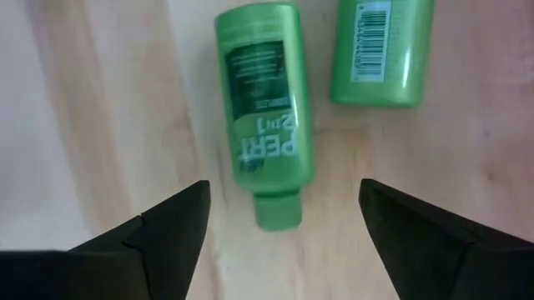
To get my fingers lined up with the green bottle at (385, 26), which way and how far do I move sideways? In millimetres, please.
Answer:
36 mm to the right.
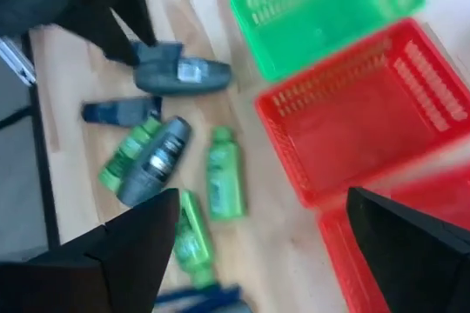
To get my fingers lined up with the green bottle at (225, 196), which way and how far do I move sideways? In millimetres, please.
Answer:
28 mm to the left.
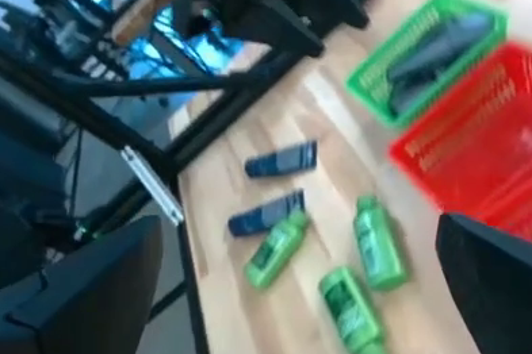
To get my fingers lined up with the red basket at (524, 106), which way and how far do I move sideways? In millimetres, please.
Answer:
232 mm to the right.
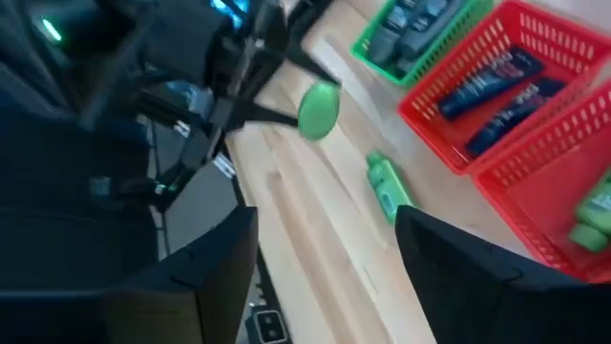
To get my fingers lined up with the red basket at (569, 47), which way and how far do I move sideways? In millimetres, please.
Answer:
227 mm to the right.
